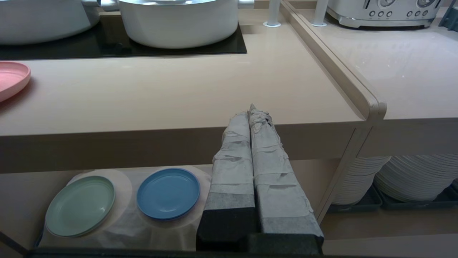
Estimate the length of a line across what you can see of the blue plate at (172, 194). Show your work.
Physical span ≈ 19.3 cm
Endpoints: (137, 194), (199, 194)
Apparent span = 199 - 137 = 62 px
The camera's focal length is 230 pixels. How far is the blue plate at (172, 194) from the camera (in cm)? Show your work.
Distance from the camera = focal length × physical span / apparent span = 230 × 19.3 / 62 = 71.6 cm
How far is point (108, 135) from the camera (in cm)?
35.6
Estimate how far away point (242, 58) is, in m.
0.542
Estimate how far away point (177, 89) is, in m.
0.443
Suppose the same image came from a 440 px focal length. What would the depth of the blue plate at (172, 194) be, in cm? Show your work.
Distance from the camera = focal length × physical span / apparent span = 440 × 19.3 / 62 = 137.0 cm
